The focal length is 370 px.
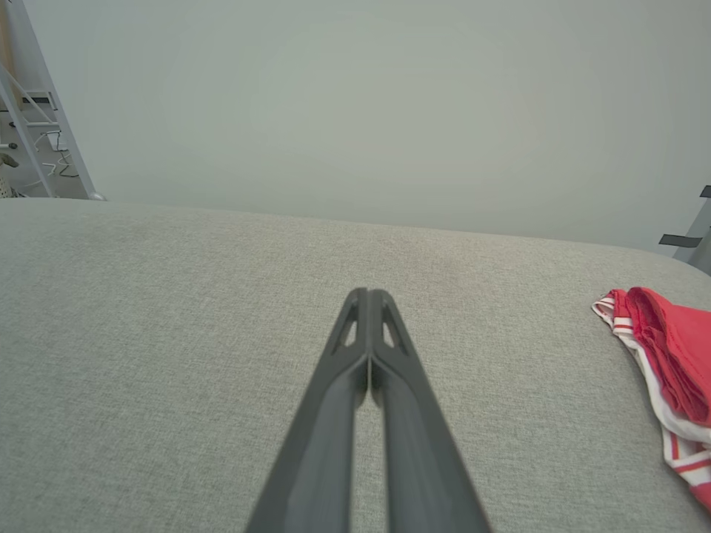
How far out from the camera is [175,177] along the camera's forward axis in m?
0.74

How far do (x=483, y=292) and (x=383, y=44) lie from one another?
0.41 meters

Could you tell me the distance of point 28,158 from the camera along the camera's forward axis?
156.6 cm

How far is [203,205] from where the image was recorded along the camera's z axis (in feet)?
2.51

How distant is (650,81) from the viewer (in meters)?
0.50

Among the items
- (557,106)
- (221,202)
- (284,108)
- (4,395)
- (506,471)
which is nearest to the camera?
(506,471)

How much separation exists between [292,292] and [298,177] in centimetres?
40.2

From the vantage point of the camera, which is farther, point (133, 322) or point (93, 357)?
point (133, 322)

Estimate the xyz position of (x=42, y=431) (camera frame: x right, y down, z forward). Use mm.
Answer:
(-199, 105, 223)

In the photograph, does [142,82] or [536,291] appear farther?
[142,82]

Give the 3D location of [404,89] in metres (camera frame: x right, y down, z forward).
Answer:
(0.075, -0.277, 0.565)

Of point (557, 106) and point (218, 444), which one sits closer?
point (218, 444)

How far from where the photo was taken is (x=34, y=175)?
151.8cm

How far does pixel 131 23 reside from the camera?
58.3 centimetres

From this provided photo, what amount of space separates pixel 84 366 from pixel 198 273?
0.12 metres

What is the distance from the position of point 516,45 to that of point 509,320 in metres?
0.42

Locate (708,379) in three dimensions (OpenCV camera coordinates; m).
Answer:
(0.228, 0.073, 0.227)

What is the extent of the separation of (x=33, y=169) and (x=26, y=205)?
1.43 metres

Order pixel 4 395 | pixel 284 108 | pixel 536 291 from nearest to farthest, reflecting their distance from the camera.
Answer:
pixel 4 395 < pixel 536 291 < pixel 284 108

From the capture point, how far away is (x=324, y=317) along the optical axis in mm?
310

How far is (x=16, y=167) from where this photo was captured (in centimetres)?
148.8

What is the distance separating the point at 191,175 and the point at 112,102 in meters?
0.19

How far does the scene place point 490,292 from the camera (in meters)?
0.35
